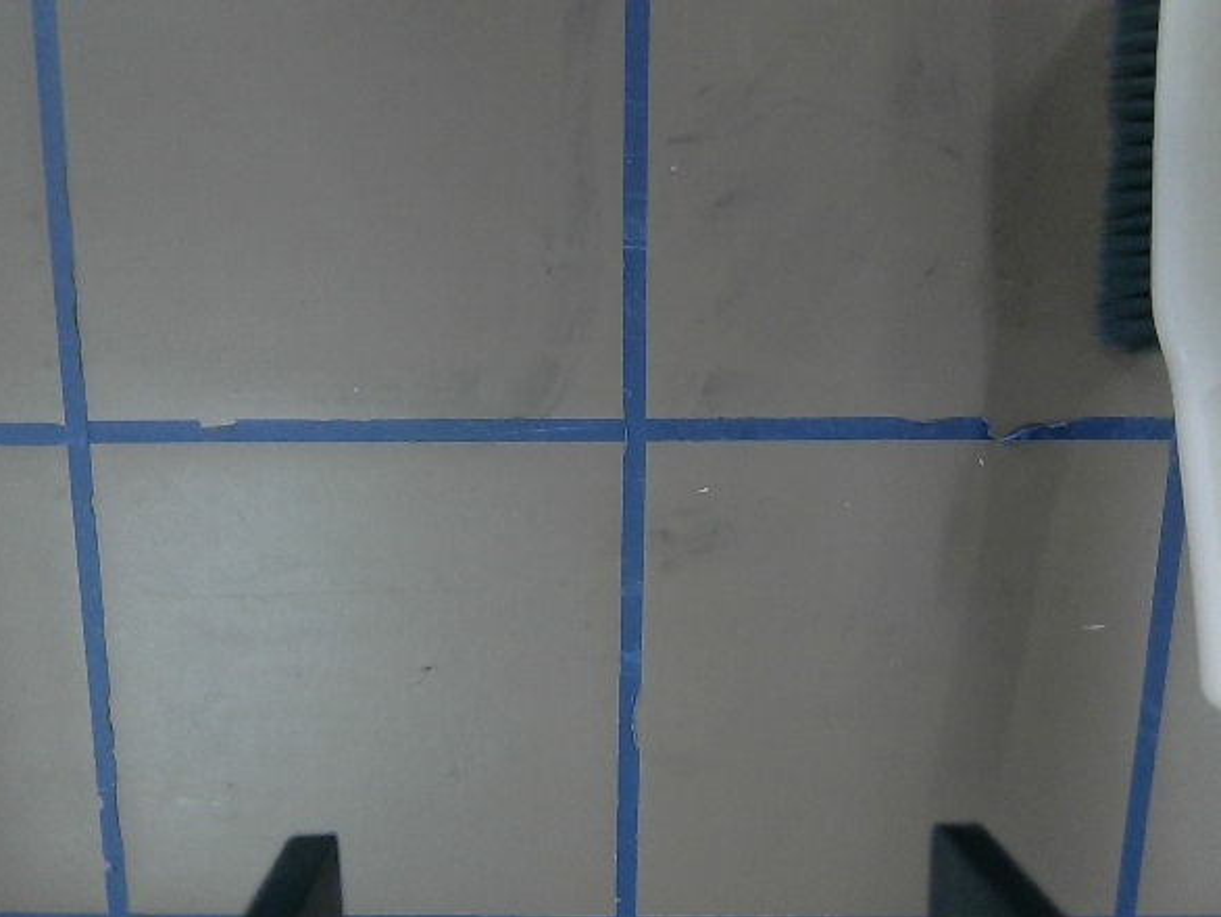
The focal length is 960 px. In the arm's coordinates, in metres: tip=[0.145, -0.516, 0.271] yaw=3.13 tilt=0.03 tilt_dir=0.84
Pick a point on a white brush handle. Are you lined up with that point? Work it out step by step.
White brush handle: pixel (1186, 161)
Where the gripper would land: (601, 558)
Offset right in the image ≈ 0.214 m
Offset up in the image ≈ 0.154 m
Image right, in the arm's axes = (cos(yaw), sin(yaw)) = (cos(3.13), sin(3.13)) = (-1.000, 0.012)
Image up, in the arm's axes = (-sin(yaw), cos(yaw)) = (-0.012, -1.000)
Move = offset right * image right + offset up * image up = 0.214 * (-1.000, 0.012) + 0.154 * (-0.012, -1.000) = (-0.216, -0.151) m
Target = tip + move = (0.145, -0.516) + (-0.216, -0.151) = (-0.071, -0.667) m
Length of the move = sqrt((-0.216)^2 + (-0.151)^2) = 0.264 m
Lined up (within 0.02 m)? 0.264 >= 0.02, so no
